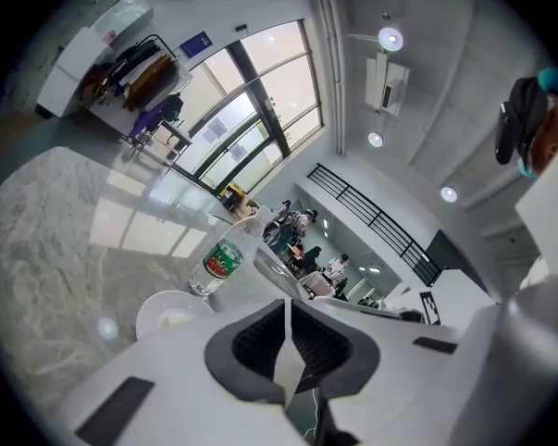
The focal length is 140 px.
Tell me how far into the scene the spot at 203,130 sits, measured from the camera.
A) 15.8 m
B) 4.7 m
C) 8.6 m
D) 2.6 m
D) 2.6 m

How far is the spot at 255,107 from me, looking through this camera?
A) 1.4 m
B) 2.9 m
B) 2.9 m

Let me check the distance from the spot at 367,235 to the spot at 168,236.
A) 5.0 m
B) 1.3 m
C) 9.7 m
D) 2.5 m
A) 5.0 m

